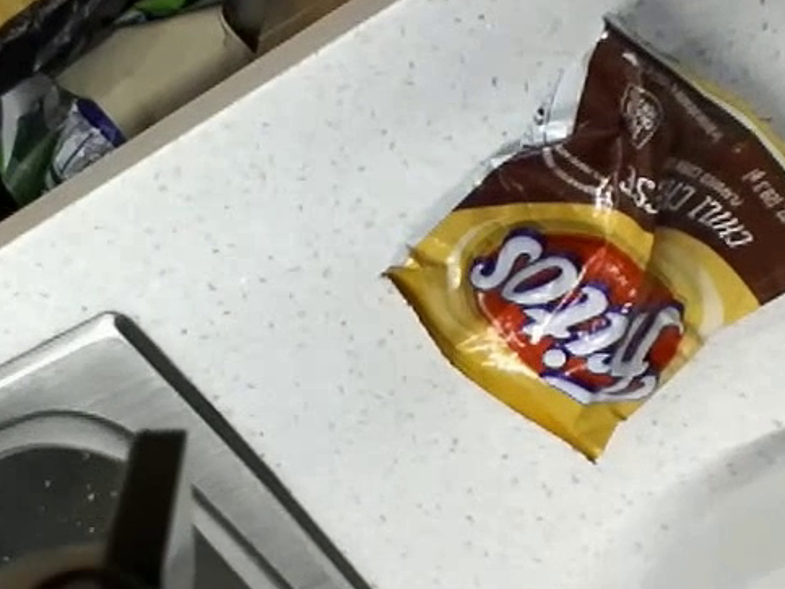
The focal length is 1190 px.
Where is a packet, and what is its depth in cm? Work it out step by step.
Position in the image: (647, 217)
Edge pixels: (500, 398), (750, 114)
Apparent span = sqrt((750 - 500)^2 + (398 - 114)^2) = 378 px
Actual span ≈ 12.3 cm
Distance = focal length * actual span / apparent span = 1190 * 12.3 / 378 = 38.7 cm
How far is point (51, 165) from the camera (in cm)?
90.0
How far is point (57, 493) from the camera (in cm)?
52.4
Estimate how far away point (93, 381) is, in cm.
47.7
